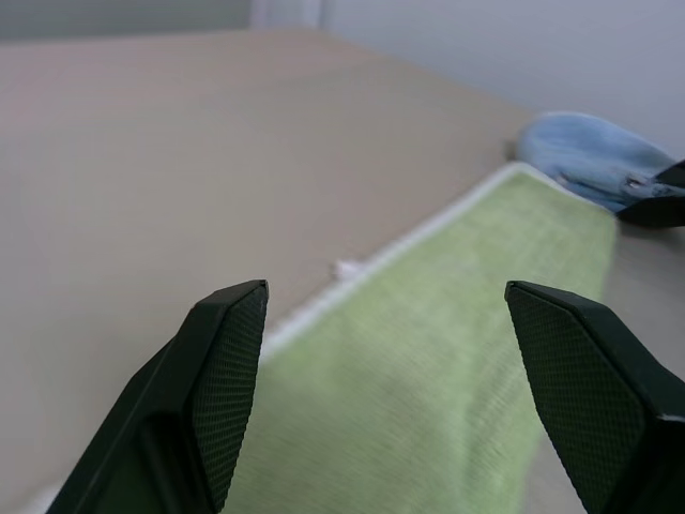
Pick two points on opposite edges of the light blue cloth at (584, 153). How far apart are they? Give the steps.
Actual size ≈ 13.3 cm
Edge pixels: (529, 126), (668, 195)
Size in pixels = √((668 - 529)² + (195 - 126)²) = 155 px
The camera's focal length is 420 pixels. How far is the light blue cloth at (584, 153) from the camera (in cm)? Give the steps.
Distance from the camera = focal length · actual size / size in pixels = 420 · 13.3 / 155 = 36.0 cm
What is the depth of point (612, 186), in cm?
36.2
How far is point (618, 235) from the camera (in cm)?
34.6
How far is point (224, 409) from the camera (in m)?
0.07
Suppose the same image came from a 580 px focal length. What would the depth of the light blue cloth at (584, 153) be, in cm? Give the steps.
Distance from the camera = focal length · actual size / size in pixels = 580 · 13.3 / 155 = 49.8 cm
